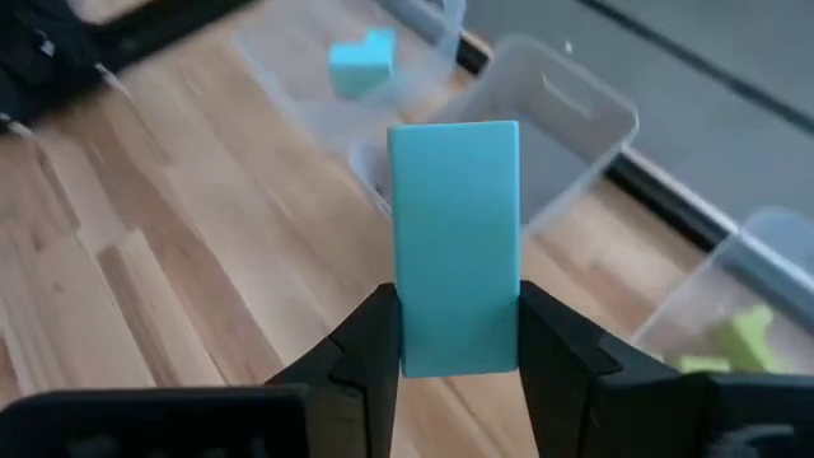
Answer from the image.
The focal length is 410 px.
(1) If the screen darkens row by row starting at the bottom, which of the blue block near (453,159) or the lime green block near (742,332) goes dark first? Return JSON.
Solution: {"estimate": "the lime green block"}
(2) Printed on a clear overhead transparency and flipped over, which side of the lime green block near (742,332) would the blue block near (453,159) show up on, right or left? Return JSON.
Solution: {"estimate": "right"}
(3) Trimming the image upward from its lower edge, which of the blue block near (453,159) or the lime green block near (742,332) is the first to be trimmed off? Return JSON.
Solution: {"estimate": "the lime green block"}
(4) Suppose the blue block near (453,159) stays put and the lime green block near (742,332) is blown toward it. Would the lime green block near (742,332) drift to the right in the photo? Return JSON.
Solution: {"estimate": "no"}
